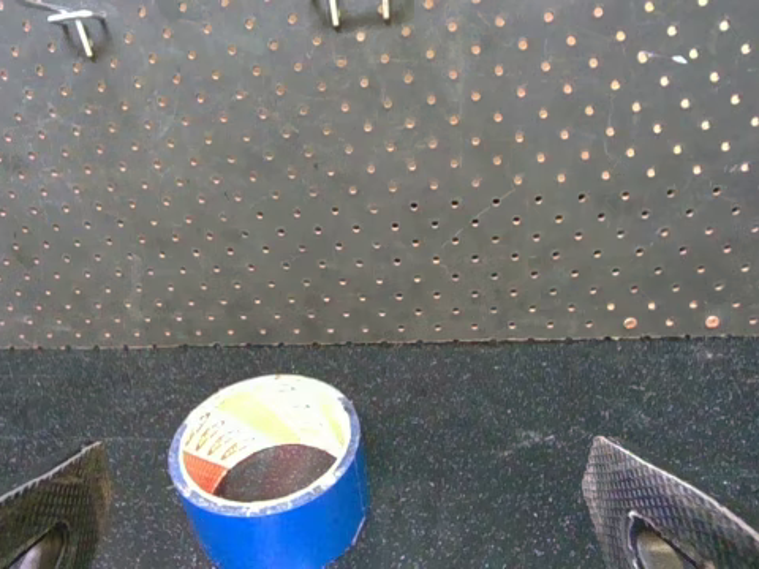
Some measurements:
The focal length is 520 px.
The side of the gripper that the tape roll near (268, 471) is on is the left.
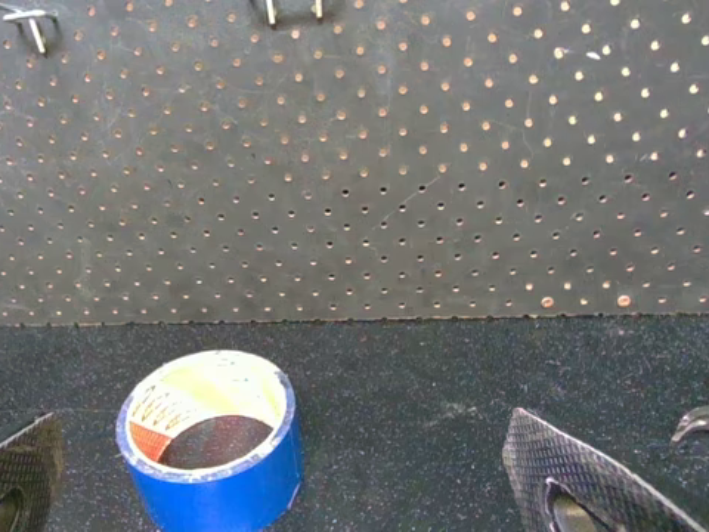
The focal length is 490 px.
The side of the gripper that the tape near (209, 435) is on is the left.
